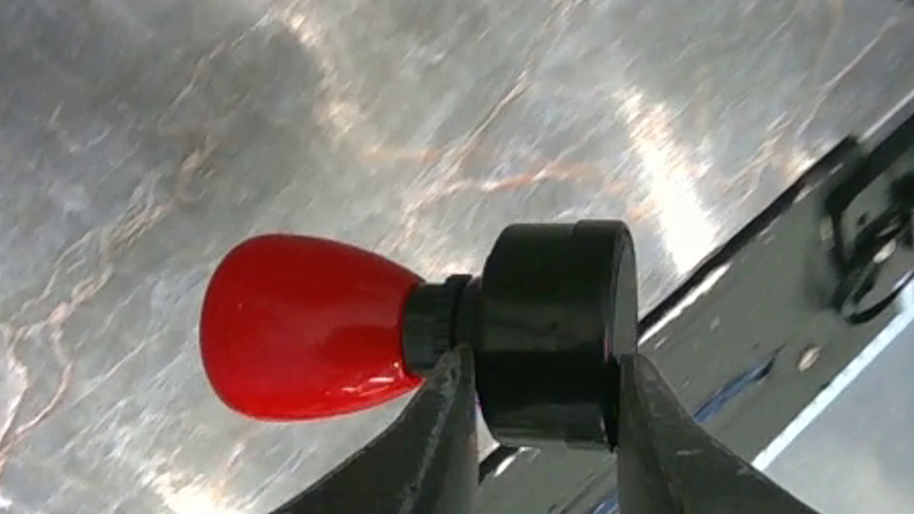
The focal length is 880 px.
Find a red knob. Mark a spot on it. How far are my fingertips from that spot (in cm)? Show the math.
Where the fingertips would meet: at (550, 373), depth ≈ 14.9 cm
Red knob: at (305, 295), depth ≈ 15.4 cm
Forward = object depth - fingertip depth = 15.4 - 14.9 = 0.5 cm
Right of the fingertips ≈ -4.3 cm
Down from the fingertips ≈ -1.3 cm
Total distance = sqrt(forward^2 + right^2 + down^2) = sqrt(0.5^2 + (-4.3)^2 + (-1.3)^2) = 4.5 cm
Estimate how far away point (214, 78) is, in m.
0.187
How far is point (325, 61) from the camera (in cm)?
20.0
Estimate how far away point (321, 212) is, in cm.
21.5
